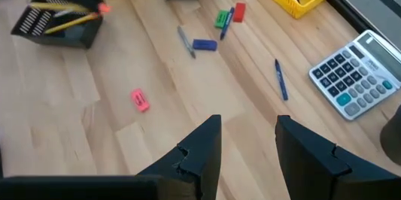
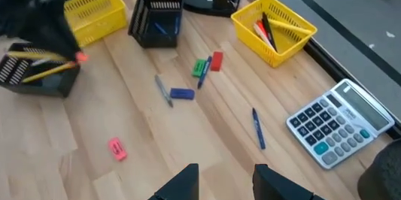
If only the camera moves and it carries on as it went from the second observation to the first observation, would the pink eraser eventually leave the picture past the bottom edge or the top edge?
the top edge
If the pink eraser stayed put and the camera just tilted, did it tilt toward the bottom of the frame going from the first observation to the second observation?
no
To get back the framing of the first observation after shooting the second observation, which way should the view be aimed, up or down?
down
